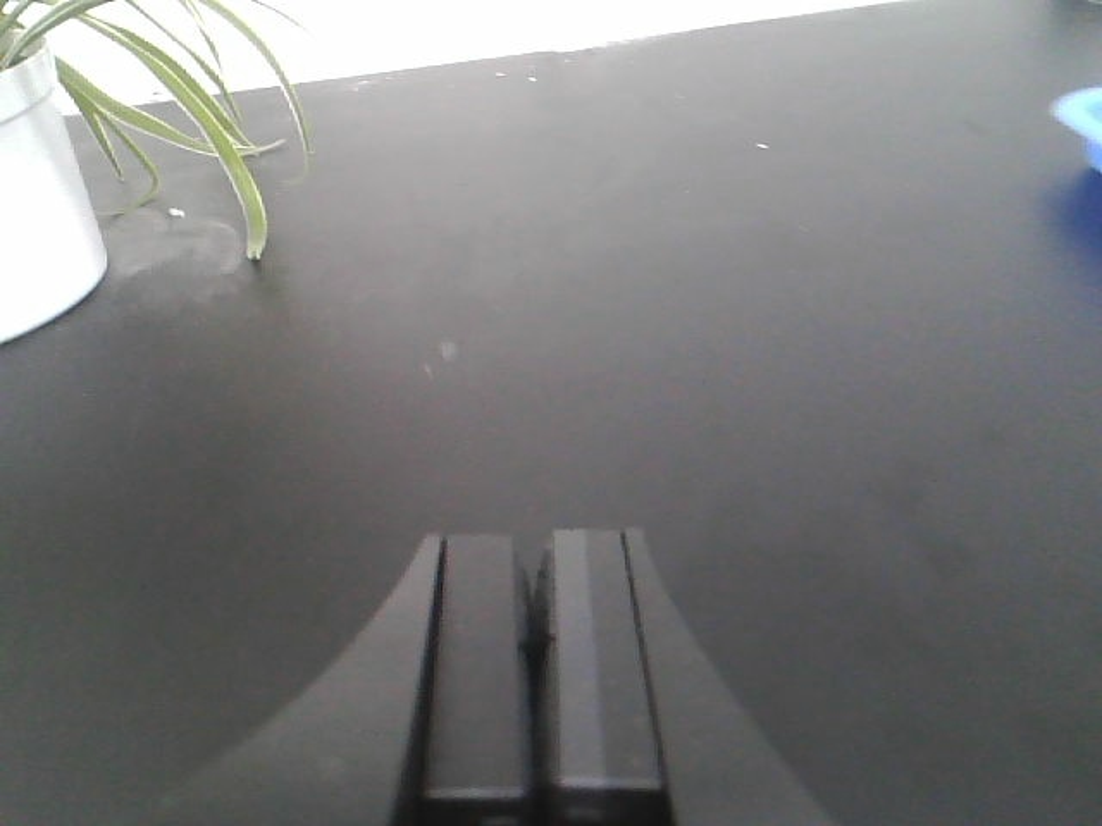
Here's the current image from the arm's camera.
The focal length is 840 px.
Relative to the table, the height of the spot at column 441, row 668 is 0.141 metres.
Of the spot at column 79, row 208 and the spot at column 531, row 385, the spot at column 531, row 385 is lower.
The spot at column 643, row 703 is 0.142 metres above the table.
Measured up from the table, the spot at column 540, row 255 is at 0.000 metres.
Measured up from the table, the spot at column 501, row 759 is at 0.143 metres.
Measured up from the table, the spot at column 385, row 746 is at 0.151 metres.
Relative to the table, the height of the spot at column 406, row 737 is 0.151 metres.
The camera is 0.218 metres above the table.
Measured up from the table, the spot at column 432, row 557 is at 0.136 metres.
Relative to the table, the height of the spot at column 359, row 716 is 0.149 metres.
